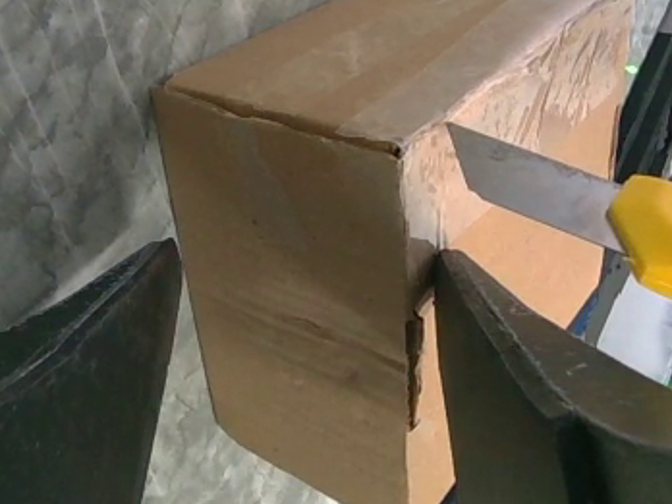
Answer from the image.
> Between the spot at x=217, y=89 and the spot at x=616, y=300, which is further from where the shot was taken?
The spot at x=616, y=300
> Camera-to-spot at x=437, y=0 range?
0.177 meters
> distance the spot at x=640, y=246 and the spot at x=582, y=99
0.078 meters
> From the camera's point of view, is the spot at x=582, y=99 more than 0.073 meters away? Reply YES or NO.
YES
> Which one's further back, the spot at x=589, y=420 or the spot at x=640, y=246?
The spot at x=640, y=246
> The spot at x=340, y=362 — depth?
0.156 meters
> How far is it from the spot at x=340, y=362 over to the spot at x=589, y=420?
0.090 meters
